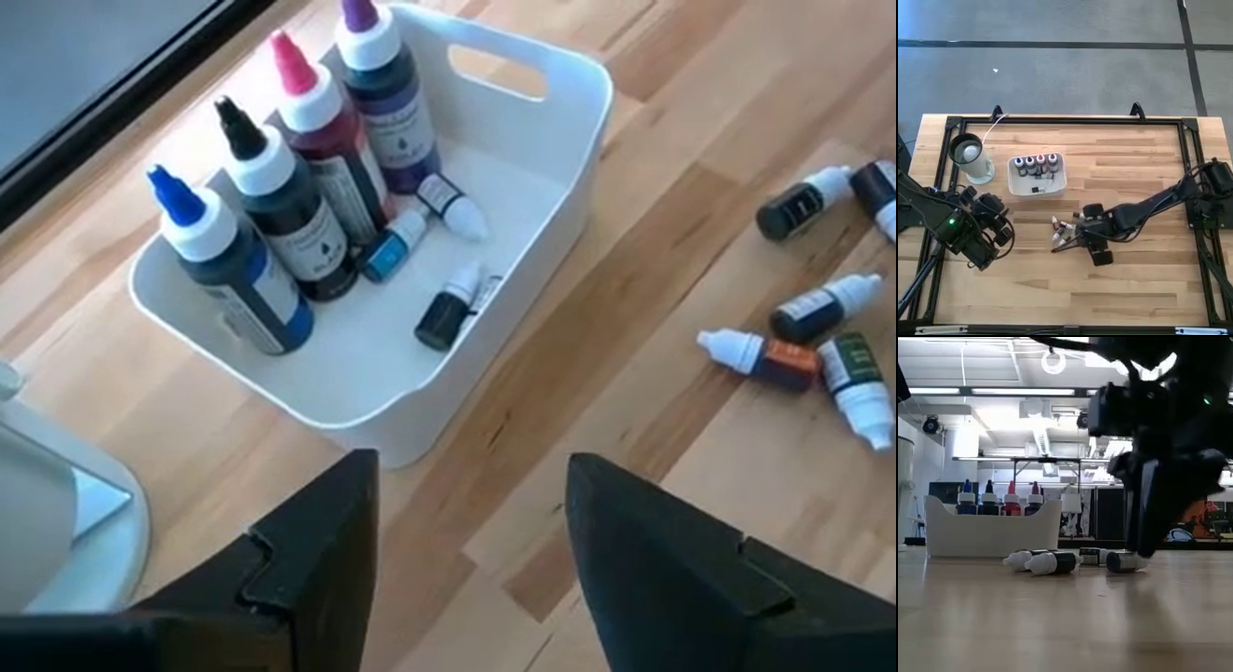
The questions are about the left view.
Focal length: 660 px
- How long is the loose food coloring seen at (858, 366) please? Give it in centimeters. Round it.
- It's 5 centimeters long.
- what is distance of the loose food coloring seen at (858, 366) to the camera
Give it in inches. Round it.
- Its depth is about 11 inches.
